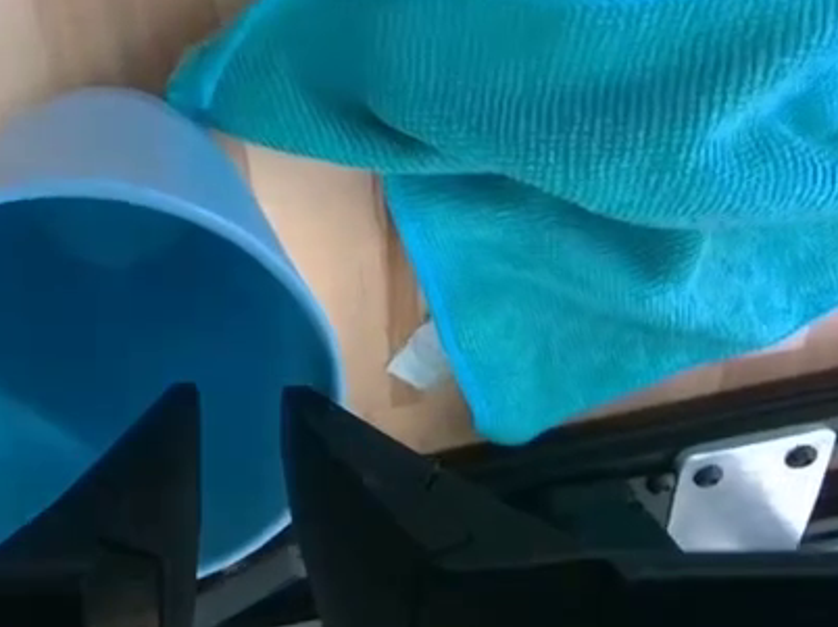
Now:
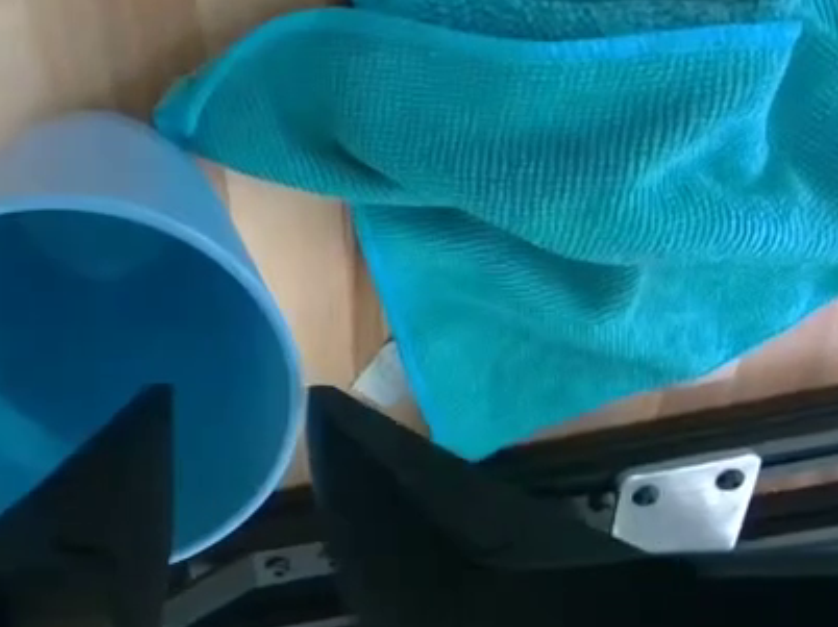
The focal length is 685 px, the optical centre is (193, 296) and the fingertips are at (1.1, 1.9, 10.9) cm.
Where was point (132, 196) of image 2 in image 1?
[145, 178]
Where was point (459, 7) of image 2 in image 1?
out of view
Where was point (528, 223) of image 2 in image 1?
[583, 187]
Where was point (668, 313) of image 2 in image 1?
[732, 279]
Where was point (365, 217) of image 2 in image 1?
[399, 189]
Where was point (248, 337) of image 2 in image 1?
[276, 323]
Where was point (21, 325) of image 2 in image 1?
[32, 318]
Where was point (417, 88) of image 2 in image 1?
[456, 41]
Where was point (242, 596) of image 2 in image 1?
[285, 587]
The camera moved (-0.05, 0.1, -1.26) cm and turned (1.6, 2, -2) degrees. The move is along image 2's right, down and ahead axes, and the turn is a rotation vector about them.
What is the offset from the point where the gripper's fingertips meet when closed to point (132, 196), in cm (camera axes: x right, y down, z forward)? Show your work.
Match in image 1: (145, 178)
Lens distortion: small
Corrected for the turn = (145, 178) rotated by (-1.6, -2, 2) degrees = (125, 195)
Disparity in x = 125 - 132 = -7 px, too small to triangulate
Depth ≈ 9.8 cm
Right of the camera = (x - centre x) × depth / focal length = (132 - 193) × 9.8 / 685 = -0.9 cm
Down from the camera = (y - centre y) × depth / focal length = (196 - 296) × 9.8 / 685 = -1.4 cm
From the fingertips = (right, down, depth) - fingertips = (-0.9, -1.4, 9.8) - (1.1, 1.9, 10.9) = (-2.0, -3.3, -1.1) cm
Is that point where the fingertips would close? no
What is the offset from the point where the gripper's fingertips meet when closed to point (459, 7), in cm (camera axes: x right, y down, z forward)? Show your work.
Match in image 1: out of view, so can't triangulate
Depth ≈ 15.0 cm
Right of the camera = (x - centre x) × depth / focal length = (459 - 193) × 15.0 / 685 = 5.8 cm
Down from the camera = (y - centre y) × depth / focal length = (7 - 296) × 15.0 / 685 = -6.3 cm
From the fingertips = (right, down, depth) - fingertips = (5.8, -6.3, 15.0) - (1.1, 1.9, 10.9) = (4.7, -8.2, 4.1) cm
Is that point where the fingertips would close? no
